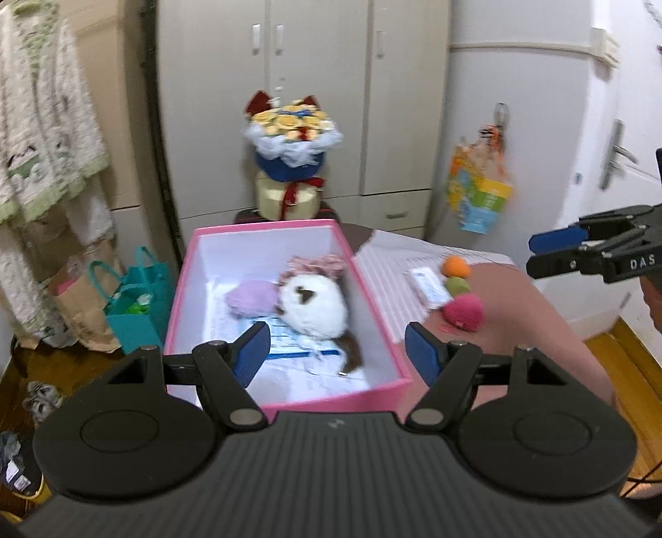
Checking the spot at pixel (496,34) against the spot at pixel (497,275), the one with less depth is the spot at pixel (497,275).
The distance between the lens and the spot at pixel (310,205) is 36.3 inches.
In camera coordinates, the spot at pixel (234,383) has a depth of 3.0 inches.
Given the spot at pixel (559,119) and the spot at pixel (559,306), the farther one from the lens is the spot at pixel (559,306).
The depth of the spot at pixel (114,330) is 30.9 inches.
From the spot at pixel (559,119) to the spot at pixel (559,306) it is 26.3 inches.
